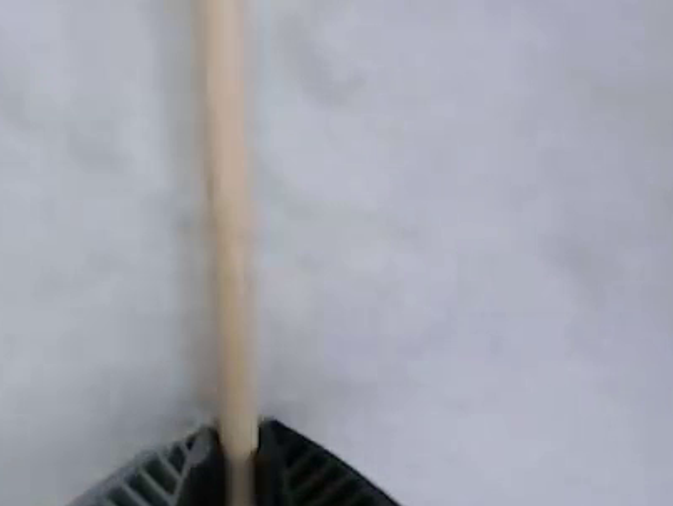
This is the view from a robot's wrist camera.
Say the depth of the surface at [35, 485].
A. 4.5 cm
B. 8.3 cm
C. 15.3 cm

C.

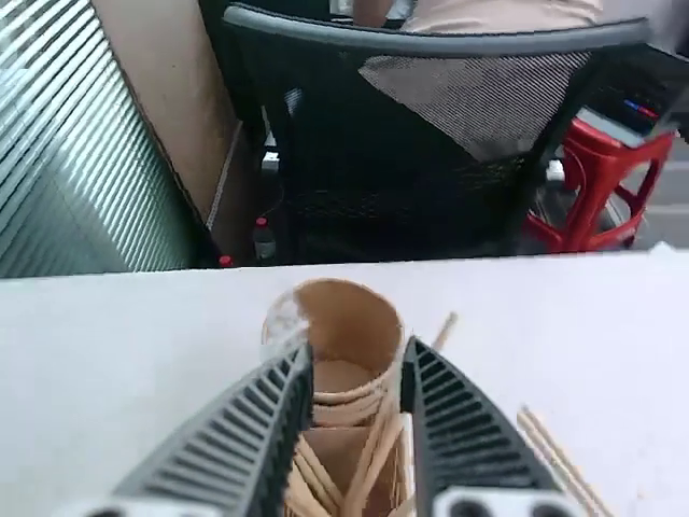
Say the depth of the surface at [24, 290].
A. 28.5 cm
B. 13.7 cm
C. 6.6 cm
D. 59.4 cm

D.

